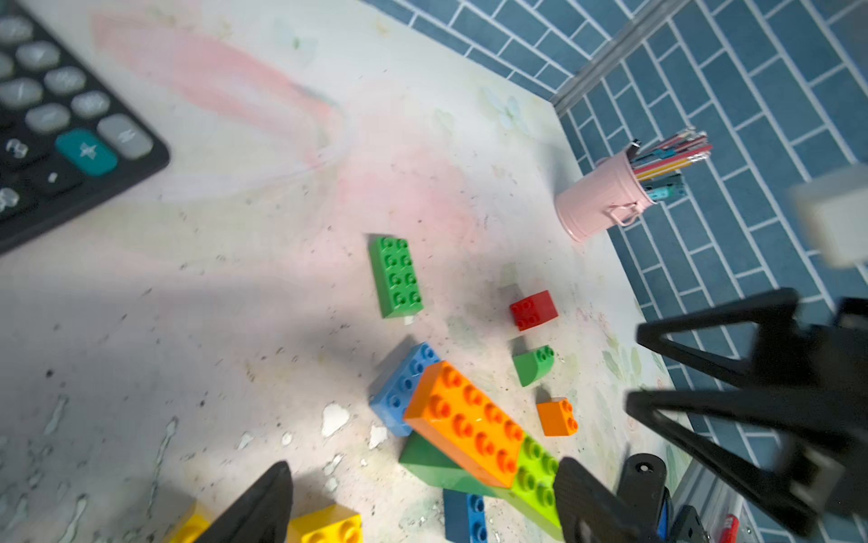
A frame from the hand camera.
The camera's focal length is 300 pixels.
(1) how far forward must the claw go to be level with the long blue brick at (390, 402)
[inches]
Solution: 3.7 inches
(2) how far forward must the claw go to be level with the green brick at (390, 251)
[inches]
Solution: 7.3 inches
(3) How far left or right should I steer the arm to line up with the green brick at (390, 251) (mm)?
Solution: 29 millimetres left
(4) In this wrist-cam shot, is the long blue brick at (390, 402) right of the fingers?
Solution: no
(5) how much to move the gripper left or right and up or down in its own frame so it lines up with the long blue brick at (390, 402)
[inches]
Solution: 0.9 inches left, 2.9 inches down
